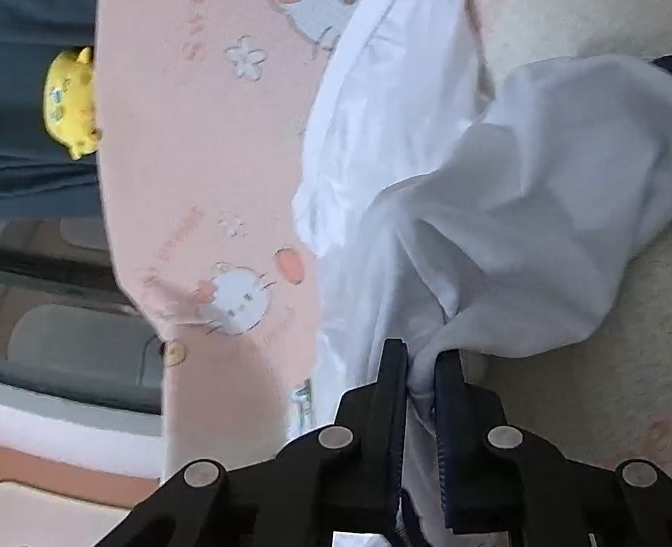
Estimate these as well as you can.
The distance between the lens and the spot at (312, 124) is 45.5 cm.
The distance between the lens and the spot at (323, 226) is 50.8 cm.
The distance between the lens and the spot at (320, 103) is 43.4 cm.
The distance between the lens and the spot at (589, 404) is 12.9 cm.
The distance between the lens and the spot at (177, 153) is 61.6 cm.
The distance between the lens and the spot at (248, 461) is 69.1 cm.
